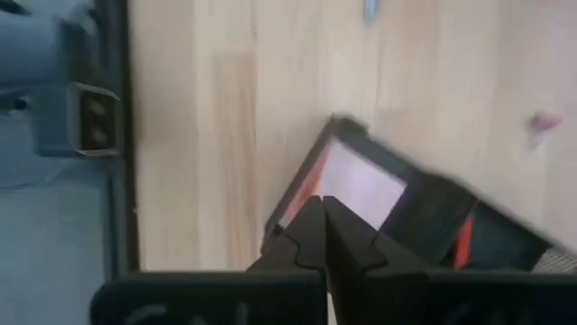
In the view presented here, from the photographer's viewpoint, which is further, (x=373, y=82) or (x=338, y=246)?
(x=373, y=82)

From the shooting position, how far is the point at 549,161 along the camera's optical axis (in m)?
0.234

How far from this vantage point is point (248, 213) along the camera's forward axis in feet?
0.764

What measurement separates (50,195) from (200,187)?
0.118 metres

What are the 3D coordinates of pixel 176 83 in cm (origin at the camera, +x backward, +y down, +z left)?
(-22.1, -5.9, 8.5)

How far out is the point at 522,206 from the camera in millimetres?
238

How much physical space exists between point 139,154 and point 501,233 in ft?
0.955

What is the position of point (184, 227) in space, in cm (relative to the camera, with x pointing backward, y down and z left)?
(-23.3, 5.2, 8.3)

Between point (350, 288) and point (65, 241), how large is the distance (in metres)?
0.258

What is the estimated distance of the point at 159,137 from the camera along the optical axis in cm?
22.5

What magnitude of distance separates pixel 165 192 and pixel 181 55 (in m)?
0.106

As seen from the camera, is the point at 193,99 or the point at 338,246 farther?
the point at 193,99

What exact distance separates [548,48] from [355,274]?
27.0 cm

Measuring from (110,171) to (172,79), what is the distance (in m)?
0.083

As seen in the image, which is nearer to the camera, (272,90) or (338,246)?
(338,246)

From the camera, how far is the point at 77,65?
18.5 cm

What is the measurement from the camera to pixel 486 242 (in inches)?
8.96

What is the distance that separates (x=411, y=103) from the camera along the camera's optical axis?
0.226m

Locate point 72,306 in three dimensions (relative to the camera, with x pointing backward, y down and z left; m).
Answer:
(-0.241, 0.120, 0.179)

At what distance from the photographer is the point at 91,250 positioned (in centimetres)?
23.2

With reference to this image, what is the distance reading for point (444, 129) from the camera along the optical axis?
229mm
